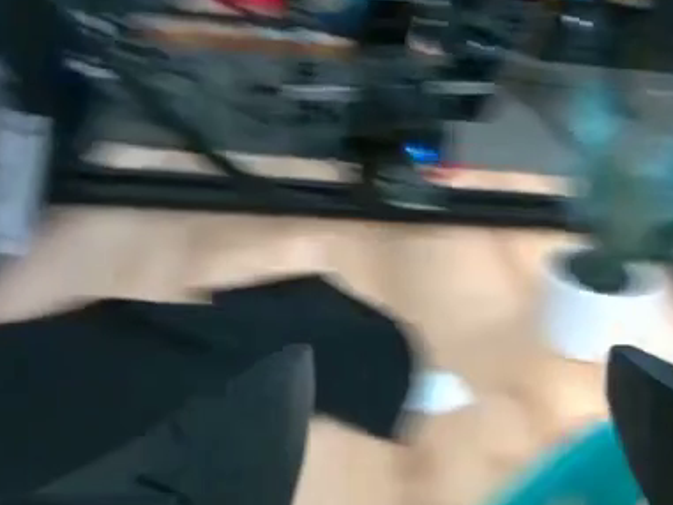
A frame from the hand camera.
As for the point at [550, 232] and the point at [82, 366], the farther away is the point at [550, 232].
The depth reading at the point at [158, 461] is 7 cm.
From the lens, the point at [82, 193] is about 71 cm away.
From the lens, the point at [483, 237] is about 69 cm away.
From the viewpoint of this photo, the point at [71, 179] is 72 cm away.
